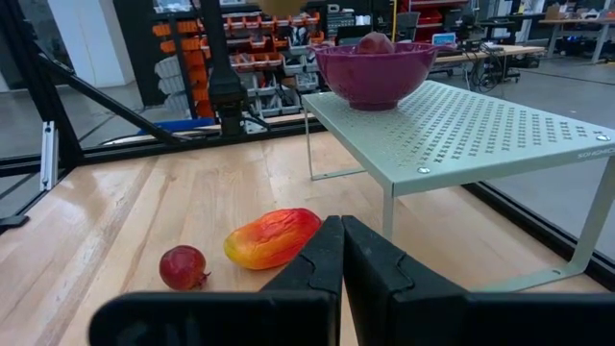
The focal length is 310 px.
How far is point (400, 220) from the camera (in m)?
0.44
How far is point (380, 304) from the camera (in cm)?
6.3
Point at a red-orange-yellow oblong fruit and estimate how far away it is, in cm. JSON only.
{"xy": [263, 244], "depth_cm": 35.3}
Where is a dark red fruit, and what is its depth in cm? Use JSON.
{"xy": [183, 260], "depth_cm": 33.6}
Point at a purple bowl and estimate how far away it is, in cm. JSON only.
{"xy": [372, 80], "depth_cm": 34.7}
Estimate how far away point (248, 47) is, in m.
2.31
